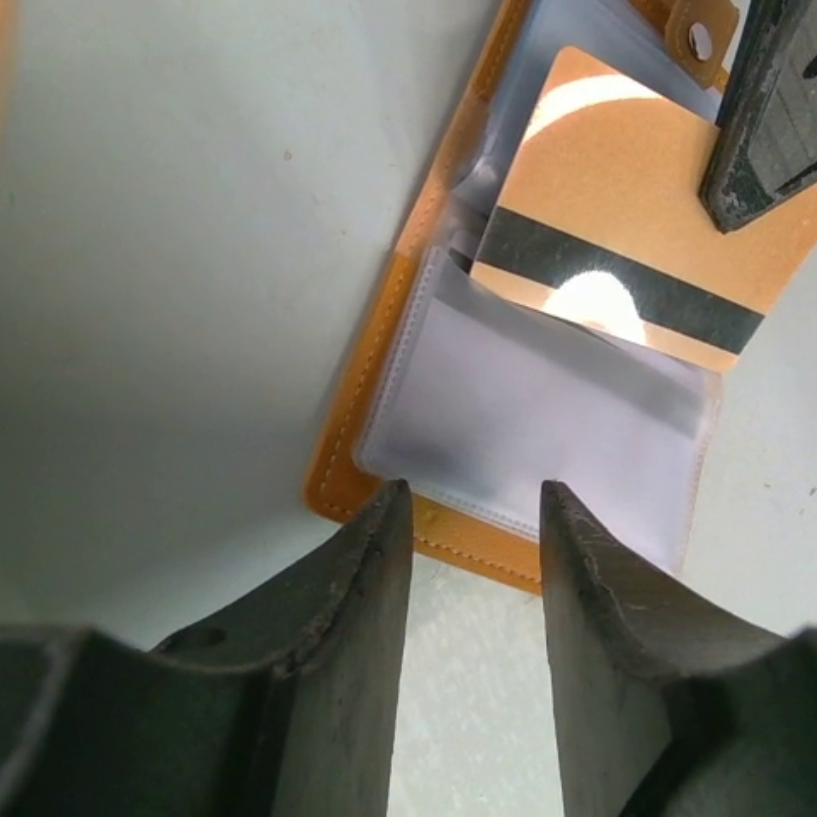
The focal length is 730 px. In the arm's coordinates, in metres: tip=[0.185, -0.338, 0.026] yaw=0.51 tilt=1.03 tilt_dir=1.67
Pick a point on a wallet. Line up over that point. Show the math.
Wallet: pixel (485, 545)
Where the gripper would land: (452, 496)
Gap right in the picture ≈ 0.011 m
Gap up in the picture ≈ -0.012 m
Picture right, in the arm's axes = (cos(yaw), sin(yaw)) = (cos(0.51), sin(0.51)) = (0.873, 0.488)
Picture up, in the arm's axes = (-sin(yaw), cos(yaw)) = (-0.488, 0.873)
Move = gap right · picture right + gap up · picture up = 0.011 · (0.873, 0.488) + (-0.012) · (-0.488, 0.873) = (0.015, -0.005) m
Target = tip + move = (0.185, -0.338) + (0.015, -0.005) = (0.200, -0.343) m
Distance to move = √(0.015² + (-0.005)²) = 0.016 m
Already lined up (within 0.02 m)? 0.016 < 0.02, so yes
